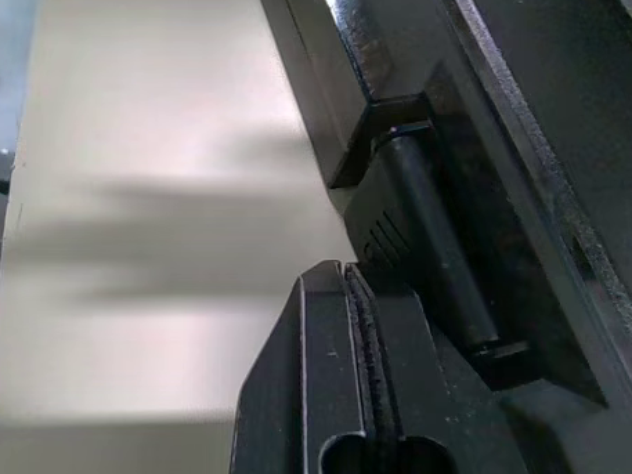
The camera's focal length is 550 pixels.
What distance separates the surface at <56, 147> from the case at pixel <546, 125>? ~9.9cm
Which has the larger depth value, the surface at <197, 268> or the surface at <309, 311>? The surface at <197, 268>, it's more distant.
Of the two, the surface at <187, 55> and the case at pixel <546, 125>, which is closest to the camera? Looks like the case at pixel <546, 125>.
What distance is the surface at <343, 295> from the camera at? The camera is 8.0cm from the surface at <343, 295>.
